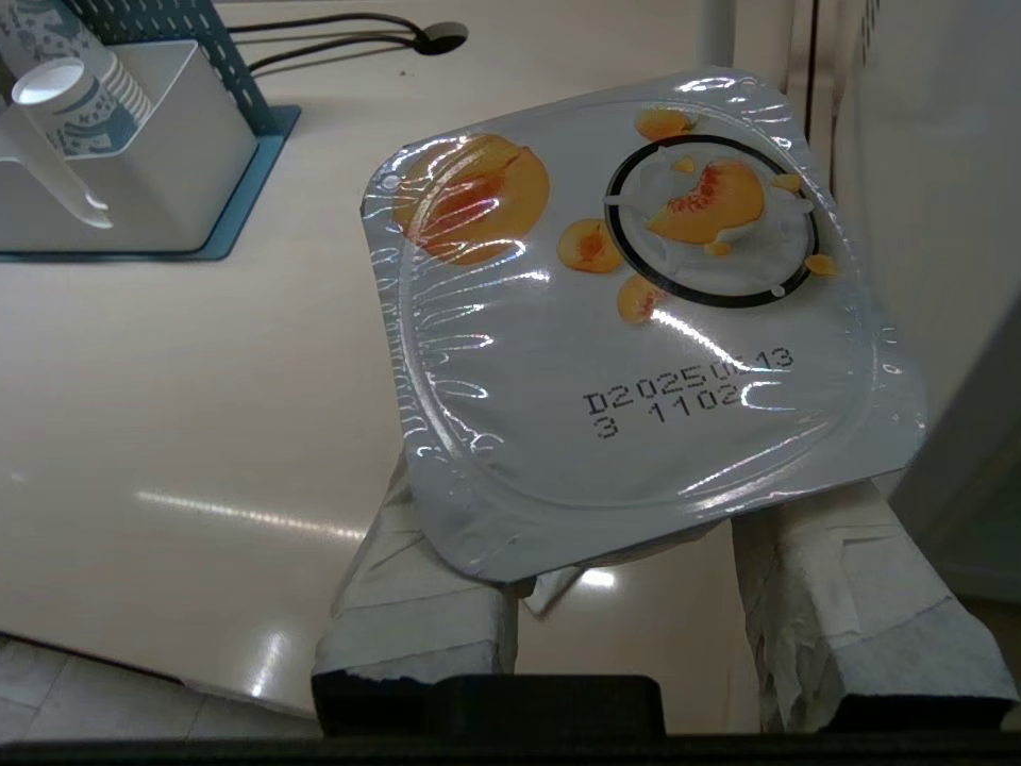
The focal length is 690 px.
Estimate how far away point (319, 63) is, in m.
0.709
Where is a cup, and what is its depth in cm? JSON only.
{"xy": [76, 113], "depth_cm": 48.6}
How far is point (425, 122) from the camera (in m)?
0.630
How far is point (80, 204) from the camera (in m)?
0.555
